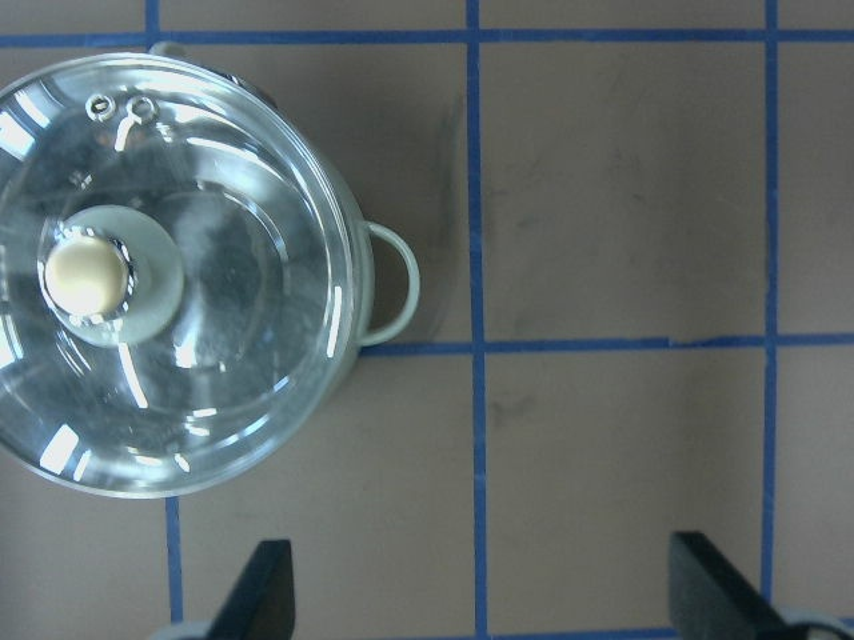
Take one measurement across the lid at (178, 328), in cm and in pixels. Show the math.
Actual size ≈ 24.5 cm
Endpoints: (178, 62), (178, 492)
Size in pixels = 492 − 62 = 430 px
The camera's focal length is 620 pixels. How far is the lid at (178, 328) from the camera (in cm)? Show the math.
Depth = focal length × actual size / size in pixels = 620 × 24.5 / 430 = 35.3 cm
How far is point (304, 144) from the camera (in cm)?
34.6
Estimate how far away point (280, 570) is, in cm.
13.3
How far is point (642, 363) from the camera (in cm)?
49.6
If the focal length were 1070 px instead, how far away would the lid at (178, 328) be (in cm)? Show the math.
Depth = focal length × actual size / size in pixels = 1070 × 24.5 / 430 = 61.0 cm
